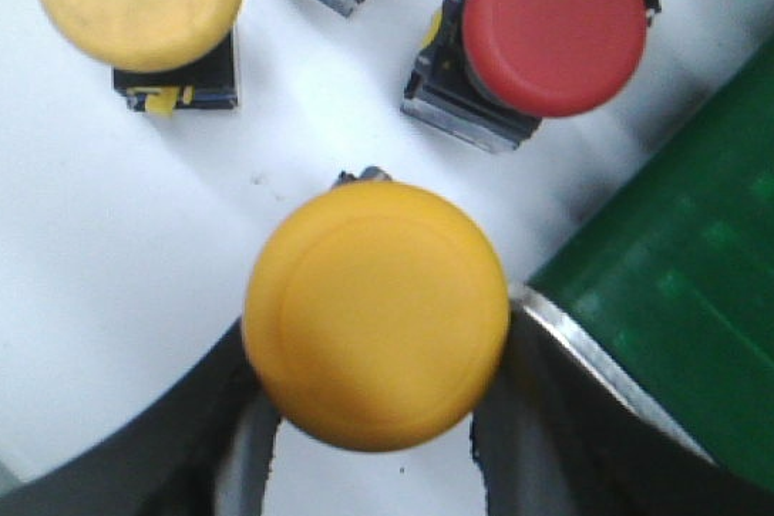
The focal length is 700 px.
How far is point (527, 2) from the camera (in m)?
0.141
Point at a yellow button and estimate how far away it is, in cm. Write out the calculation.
Position in the image: (374, 313)
Edges: (333, 445), (419, 187)
Size in the image = √((419 - 333)² + (445 - 187)²) = 272 px
True size ≈ 4.0 cm
Depth = focal length × true size / size in the image = 700 × 4.0 / 272 = 10.3 cm
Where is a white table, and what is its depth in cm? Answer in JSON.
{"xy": [50, 259], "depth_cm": 20.0}
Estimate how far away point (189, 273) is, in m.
0.205
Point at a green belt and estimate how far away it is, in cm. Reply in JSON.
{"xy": [719, 330], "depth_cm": 15.1}
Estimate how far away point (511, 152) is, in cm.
21.9
